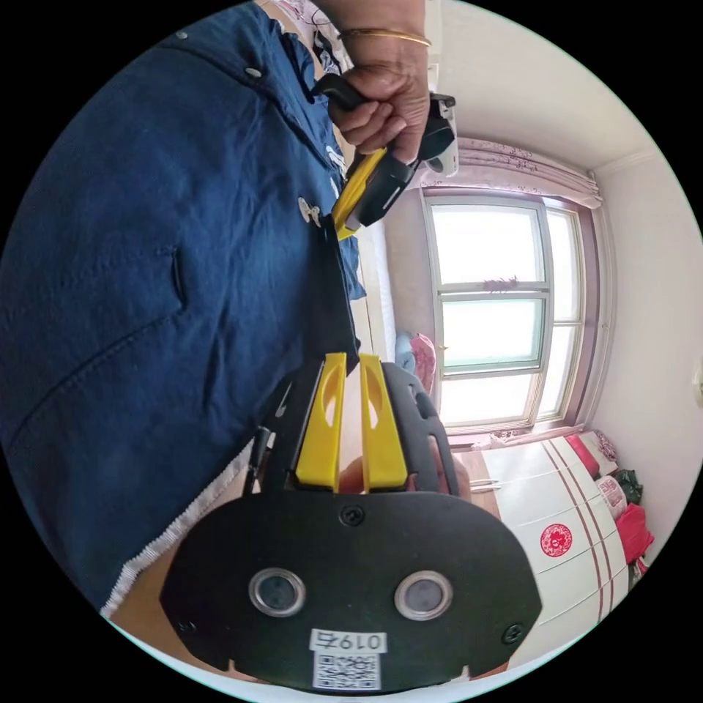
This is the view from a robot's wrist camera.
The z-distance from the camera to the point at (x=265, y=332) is 0.226 meters.
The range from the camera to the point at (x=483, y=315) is 2.737 meters.
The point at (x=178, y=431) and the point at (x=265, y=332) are 0.144 meters apart.
